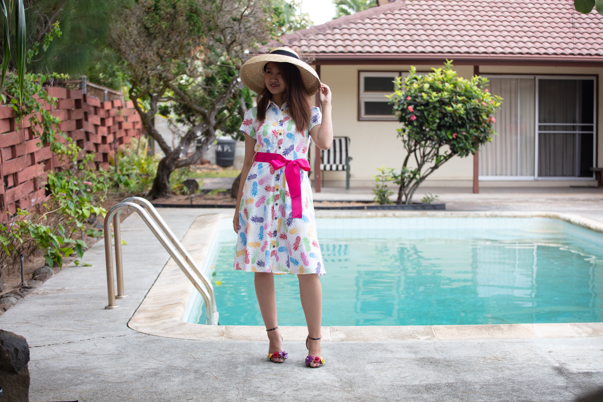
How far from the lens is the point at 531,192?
9945 mm

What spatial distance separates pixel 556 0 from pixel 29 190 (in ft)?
37.5

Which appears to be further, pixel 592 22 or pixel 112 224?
pixel 592 22

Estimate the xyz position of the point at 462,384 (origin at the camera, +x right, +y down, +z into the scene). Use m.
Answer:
(0.66, 0.75, 2.22)

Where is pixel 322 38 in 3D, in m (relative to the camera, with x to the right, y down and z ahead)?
(0.38, -3.00, 10.00)

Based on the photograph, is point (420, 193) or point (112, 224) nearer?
point (112, 224)

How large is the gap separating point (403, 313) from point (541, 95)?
28.3 ft

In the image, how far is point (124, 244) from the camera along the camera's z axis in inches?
201

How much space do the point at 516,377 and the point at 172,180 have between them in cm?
762

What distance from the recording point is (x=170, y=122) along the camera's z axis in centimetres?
995

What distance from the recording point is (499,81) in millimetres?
10984

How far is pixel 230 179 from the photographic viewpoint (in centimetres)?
1210

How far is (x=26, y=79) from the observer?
4648 mm

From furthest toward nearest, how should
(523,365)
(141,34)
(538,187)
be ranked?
(538,187) > (141,34) > (523,365)

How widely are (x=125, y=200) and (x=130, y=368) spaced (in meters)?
1.24

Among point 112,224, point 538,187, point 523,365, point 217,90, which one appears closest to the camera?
point 523,365

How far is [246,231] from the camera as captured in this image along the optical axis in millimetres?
2531

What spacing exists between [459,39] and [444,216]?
4594mm

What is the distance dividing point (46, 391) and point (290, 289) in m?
2.76

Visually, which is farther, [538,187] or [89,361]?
[538,187]

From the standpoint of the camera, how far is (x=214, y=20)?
725cm

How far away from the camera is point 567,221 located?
6.66m

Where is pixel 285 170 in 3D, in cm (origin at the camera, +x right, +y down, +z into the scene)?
(-8, -14, 250)
